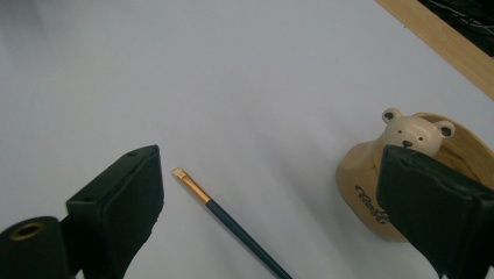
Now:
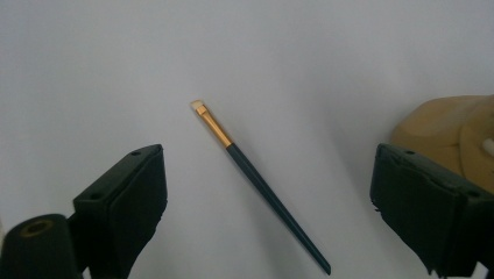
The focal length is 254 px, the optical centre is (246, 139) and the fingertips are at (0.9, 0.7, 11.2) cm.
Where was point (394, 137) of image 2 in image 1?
[337, 175]
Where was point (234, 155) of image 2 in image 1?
[213, 208]
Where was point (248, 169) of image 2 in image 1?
[226, 218]
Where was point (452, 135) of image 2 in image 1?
[369, 161]
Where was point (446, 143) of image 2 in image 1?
[368, 167]
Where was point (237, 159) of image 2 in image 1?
[215, 212]
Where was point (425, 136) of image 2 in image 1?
[355, 167]
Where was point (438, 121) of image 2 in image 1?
[361, 155]
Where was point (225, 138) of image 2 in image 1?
[204, 196]
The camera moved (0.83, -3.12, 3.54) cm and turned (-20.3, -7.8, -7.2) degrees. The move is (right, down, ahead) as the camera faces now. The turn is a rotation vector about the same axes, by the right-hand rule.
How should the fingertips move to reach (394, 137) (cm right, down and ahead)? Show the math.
Match in image 1: (337, 175)
Lens distortion: small
Without the rotation = (337, 175) rotated by (20.3, 7.8, 7.2) degrees = (379, 98)
Parallax in y = 98 − 137 = -39 px
Pixels from centre = 98 − 139 = -41 px
Depth = (focal length × move down − pixels from centre × move ahead) / parallax = (254 × (-3.12) − (-41) × 3.54) / (-39) = (-792.48 − (-145.14)) / (-39) = -647.34 / (-39) = 16.6 cm
Right of the camera = (x − centre x) × depth / focal length = (394 − 246) × 16.6 / 254 = 9.7 cm
Down from the camera = (y − centre y) × depth / focal length = (137 − 139) × 16.6 / 254 = -0.1 cm
Offset = (right, down, depth) − fingertips = (9.7, -0.1, 16.6) − (0.9, 0.7, 11.2) = (8.8, -0.8, 5.4) cm
Between the fingers? no
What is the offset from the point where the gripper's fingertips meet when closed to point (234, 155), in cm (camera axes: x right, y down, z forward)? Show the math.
Match in image 1: (213, 208)
Lens distortion: small
Without the rotation = (213, 208) rotated by (20.3, 7.8, 7.2) degrees = (246, 114)
Parallax in y = 114 − 155 = -41 px
Pixels from centre = 114 − 139 = -25 px
Depth = (focal length × move down − pixels from centre × move ahead) / parallax = (254 × (-3.12) − (-25) × 3.54) / (-41) = (-792.48 − (-88.5)) / (-41) = -703.98 / (-41) = 17.2 cm
Right of the camera = (x − centre x) × depth / focal length = (234 − 246) × 17.2 / 254 = -0.8 cm
Down from the camera = (y − centre y) × depth / focal length = (155 − 139) × 17.2 / 254 = 1.1 cm
Offset = (right, down, depth) − fingertips = (-0.8, 1.1, 17.2) − (0.9, 0.7, 11.2) = (-1.7, 0.4, 6.0) cm
Between the fingers? no
